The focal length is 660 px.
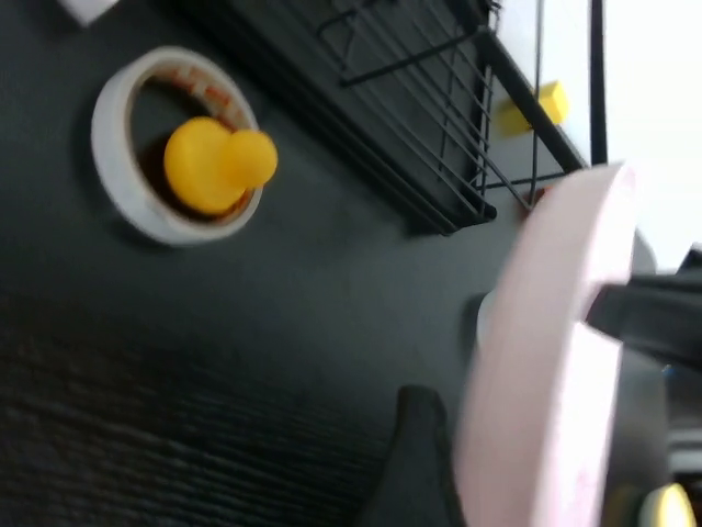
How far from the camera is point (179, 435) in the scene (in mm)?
319

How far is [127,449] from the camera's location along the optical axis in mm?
297

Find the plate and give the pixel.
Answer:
[548, 351]

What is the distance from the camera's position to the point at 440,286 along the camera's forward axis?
0.545 meters

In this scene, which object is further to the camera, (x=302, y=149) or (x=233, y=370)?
(x=302, y=149)

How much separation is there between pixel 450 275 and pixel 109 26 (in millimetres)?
335

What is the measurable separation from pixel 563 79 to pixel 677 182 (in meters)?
0.287

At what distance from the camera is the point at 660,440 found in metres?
0.972

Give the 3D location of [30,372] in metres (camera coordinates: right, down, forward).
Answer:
(-0.127, 0.040, 0.269)

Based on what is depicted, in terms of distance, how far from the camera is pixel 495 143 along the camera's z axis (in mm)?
687

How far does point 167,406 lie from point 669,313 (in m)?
0.227

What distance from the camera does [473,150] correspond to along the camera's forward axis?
60.9 centimetres

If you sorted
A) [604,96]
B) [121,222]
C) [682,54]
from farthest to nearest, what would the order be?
[682,54]
[604,96]
[121,222]

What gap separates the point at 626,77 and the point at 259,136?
1.973 ft

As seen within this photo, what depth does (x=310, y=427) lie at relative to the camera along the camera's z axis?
1.286 feet

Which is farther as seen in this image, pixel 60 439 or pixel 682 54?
pixel 682 54

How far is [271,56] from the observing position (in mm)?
395

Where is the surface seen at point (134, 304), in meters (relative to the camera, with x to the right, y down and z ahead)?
(-0.100, 0.015, 0.312)
